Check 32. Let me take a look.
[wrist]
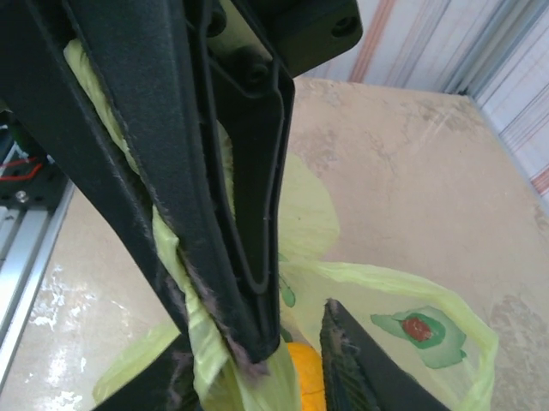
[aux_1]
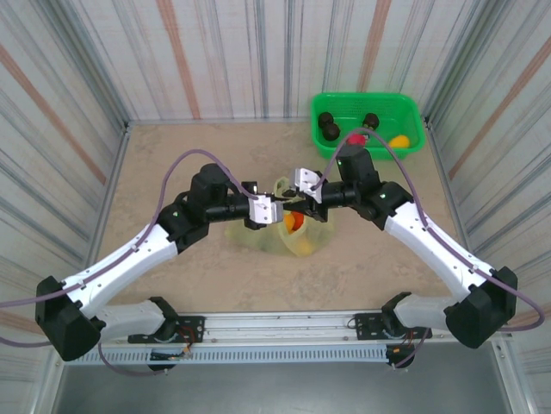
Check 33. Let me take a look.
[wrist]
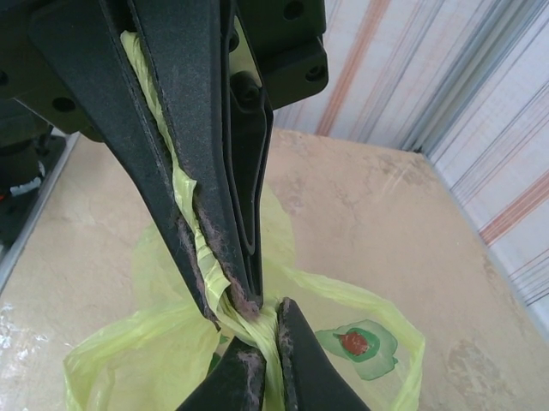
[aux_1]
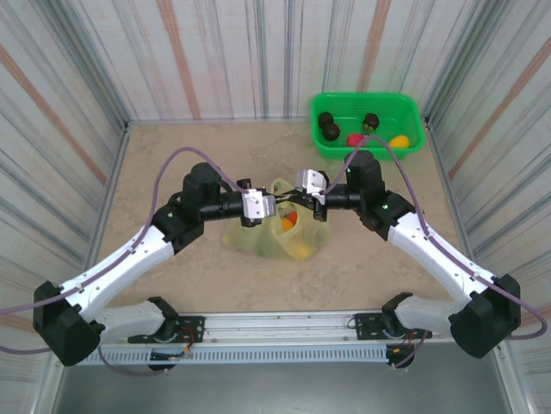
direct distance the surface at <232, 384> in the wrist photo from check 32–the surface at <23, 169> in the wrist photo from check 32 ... 18.0 inches
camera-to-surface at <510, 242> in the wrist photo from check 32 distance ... 19.4 inches
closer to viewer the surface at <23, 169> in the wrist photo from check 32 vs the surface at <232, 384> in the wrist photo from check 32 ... the surface at <232, 384> in the wrist photo from check 32
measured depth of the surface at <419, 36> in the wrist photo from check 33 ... 26.5 inches
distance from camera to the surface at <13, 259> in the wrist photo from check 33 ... 14.5 inches
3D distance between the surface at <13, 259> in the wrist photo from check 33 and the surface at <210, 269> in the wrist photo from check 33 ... 16.0 inches
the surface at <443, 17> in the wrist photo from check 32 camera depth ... 26.0 inches
